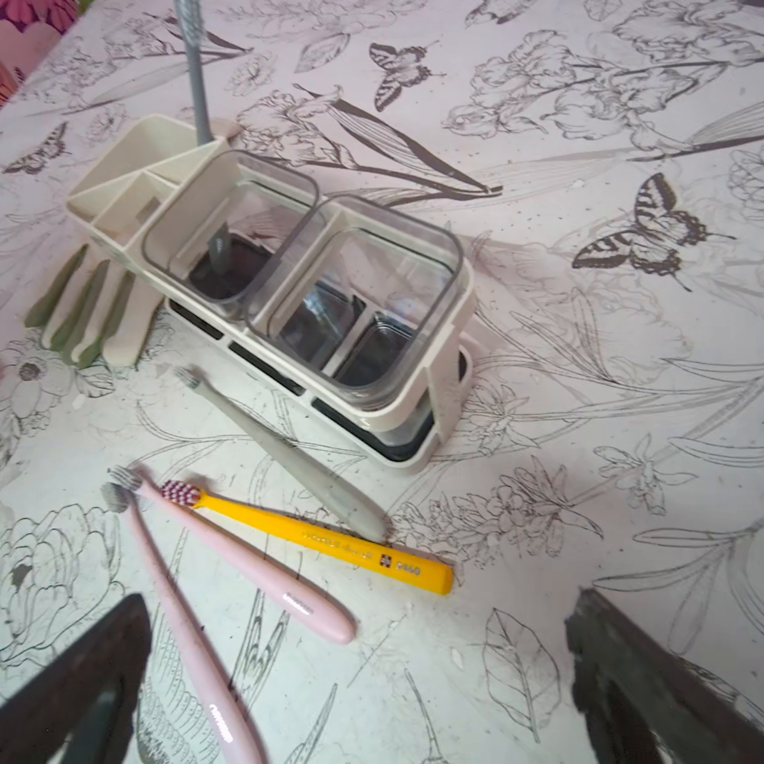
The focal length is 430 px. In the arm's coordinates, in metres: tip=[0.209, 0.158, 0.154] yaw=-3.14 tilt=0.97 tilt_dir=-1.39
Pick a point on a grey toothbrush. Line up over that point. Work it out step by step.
Grey toothbrush: pixel (346, 502)
Spot straight below the gripper: (432, 617)
Offset right in the picture ≈ -0.044 m
Offset up in the picture ≈ 0.053 m
Picture right, in the arm's axes = (cos(yaw), sin(yaw)) = (cos(-3.14), sin(-3.14)) = (-1.000, -0.002)
Picture up, in the arm's axes = (-sin(yaw), cos(yaw)) = (0.002, -1.000)
Move = offset right × picture right + offset up × picture up = -0.044 × (-1.000, -0.002) + 0.053 × (0.002, -1.000) = (0.044, -0.053) m
Goal = tip + move = (0.209, 0.158) + (0.044, -0.053) = (0.253, 0.105) m
Distance to move = √(0.044² + (-0.053)²) = 0.069 m
Already lined up (within 0.02 m)? 0.069 ≥ 0.02, so no
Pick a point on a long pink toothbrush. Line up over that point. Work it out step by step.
Long pink toothbrush: pixel (299, 598)
Spot straight below the gripper: (432, 617)
Offset right in the picture ≈ -0.069 m
Offset up in the picture ≈ 0.008 m
Picture right, in the arm's axes = (cos(yaw), sin(yaw)) = (cos(-3.14), sin(-3.14)) = (-1.000, -0.002)
Picture up, in the arm's axes = (-sin(yaw), cos(yaw)) = (0.002, -1.000)
Move = offset right × picture right + offset up × picture up = -0.069 × (-1.000, -0.002) + 0.008 × (0.002, -1.000) = (0.069, -0.008) m
Goal = tip + move = (0.209, 0.158) + (0.069, -0.008) = (0.278, 0.150) m
Distance to move = √(0.069² + (-0.008)²) = 0.069 m
Already lined up (within 0.02 m)? 0.069 ≥ 0.02, so no
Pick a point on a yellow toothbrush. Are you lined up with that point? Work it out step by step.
Yellow toothbrush: pixel (400, 566)
Spot straight below the gripper: (432, 617)
Offset right in the picture ≈ -0.014 m
Offset up in the picture ≈ 0.022 m
Picture right, in the arm's axes = (cos(yaw), sin(yaw)) = (cos(-3.14), sin(-3.14)) = (-1.000, -0.002)
Picture up, in the arm's axes = (-sin(yaw), cos(yaw)) = (0.002, -1.000)
Move = offset right × picture right + offset up × picture up = -0.014 × (-1.000, -0.002) + 0.022 × (0.002, -1.000) = (0.014, -0.022) m
Goal = tip + move = (0.209, 0.158) + (0.014, -0.022) = (0.223, 0.136) m
Distance to move = √(0.014² + (-0.022)²) = 0.026 m
Lined up (within 0.02 m)? 0.026 ≥ 0.02, so no
